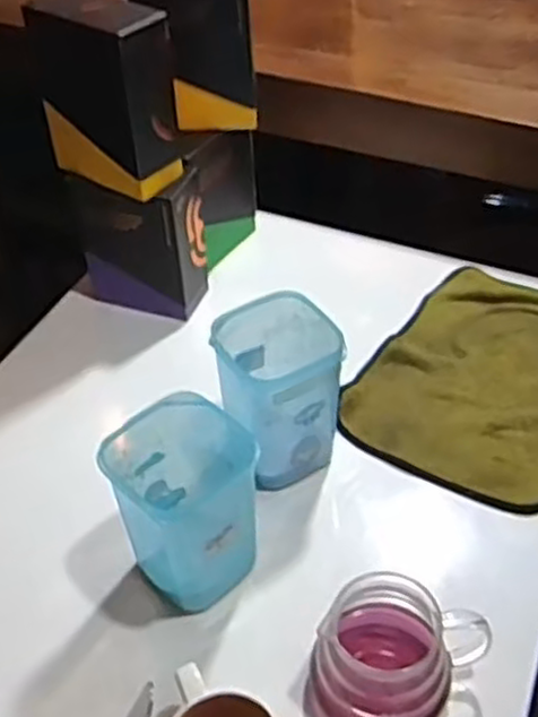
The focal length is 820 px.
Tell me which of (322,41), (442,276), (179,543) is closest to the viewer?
(179,543)

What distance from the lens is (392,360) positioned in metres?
0.837

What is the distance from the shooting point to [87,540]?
717 millimetres

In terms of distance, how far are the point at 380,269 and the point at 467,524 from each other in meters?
0.384

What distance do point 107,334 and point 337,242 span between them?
0.980 ft

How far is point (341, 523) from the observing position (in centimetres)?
71.5

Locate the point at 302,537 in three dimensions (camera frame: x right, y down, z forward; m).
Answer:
(0.029, 0.155, 0.708)

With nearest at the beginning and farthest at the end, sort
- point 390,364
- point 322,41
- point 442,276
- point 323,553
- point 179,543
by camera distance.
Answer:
1. point 179,543
2. point 323,553
3. point 390,364
4. point 442,276
5. point 322,41

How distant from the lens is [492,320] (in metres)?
0.870

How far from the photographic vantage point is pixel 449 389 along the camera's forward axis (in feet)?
2.657

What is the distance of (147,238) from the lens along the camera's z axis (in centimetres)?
86.3

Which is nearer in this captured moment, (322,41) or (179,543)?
(179,543)

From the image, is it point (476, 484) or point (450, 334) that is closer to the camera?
point (476, 484)

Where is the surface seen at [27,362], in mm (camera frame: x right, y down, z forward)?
(-245, 4, 853)

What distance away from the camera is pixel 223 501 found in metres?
0.607

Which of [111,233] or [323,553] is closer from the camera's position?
[323,553]

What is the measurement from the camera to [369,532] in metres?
0.708

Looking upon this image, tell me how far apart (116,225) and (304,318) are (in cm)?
26.0

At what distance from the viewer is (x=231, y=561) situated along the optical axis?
622 mm

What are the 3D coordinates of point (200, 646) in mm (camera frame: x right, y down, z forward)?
(-52, 221, 629)

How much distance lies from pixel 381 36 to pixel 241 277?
375mm

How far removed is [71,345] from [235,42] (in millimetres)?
346

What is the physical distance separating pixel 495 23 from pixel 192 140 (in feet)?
1.528
